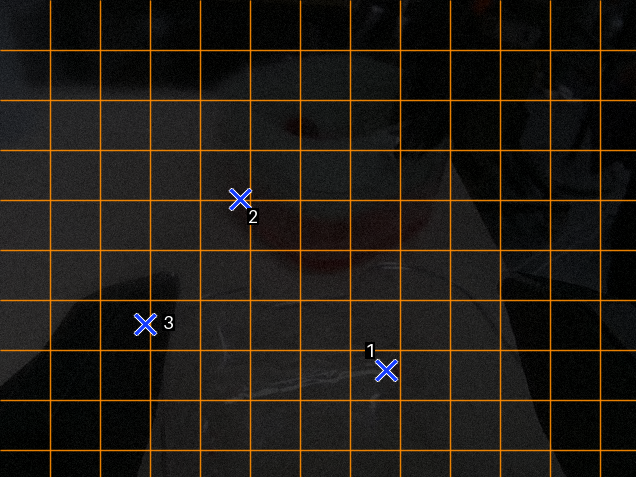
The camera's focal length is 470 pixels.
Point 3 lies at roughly 3 in from the camera.
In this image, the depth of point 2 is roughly 14 in.
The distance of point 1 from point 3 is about 9 in.
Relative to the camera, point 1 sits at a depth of 11 in.
